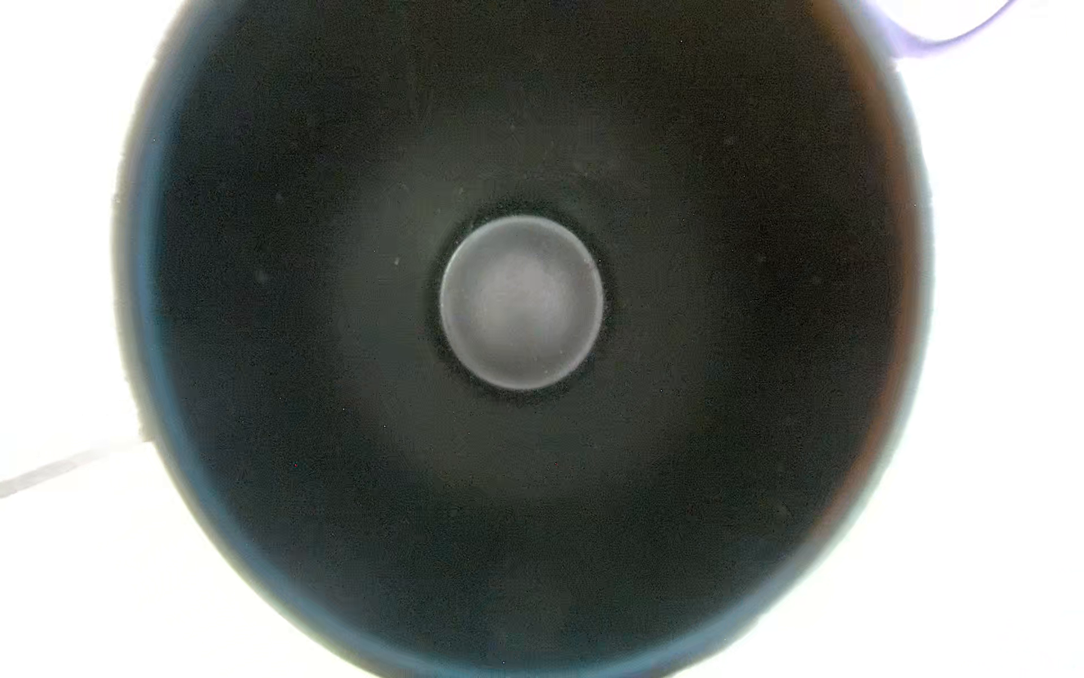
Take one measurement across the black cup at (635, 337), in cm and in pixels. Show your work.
True span ≈ 12.8 cm
Edges: (121, 337), (922, 337)
Span in pixels = 922 − 121 = 801 px
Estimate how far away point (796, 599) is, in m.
0.184
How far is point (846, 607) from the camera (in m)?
0.189
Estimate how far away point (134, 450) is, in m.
0.133
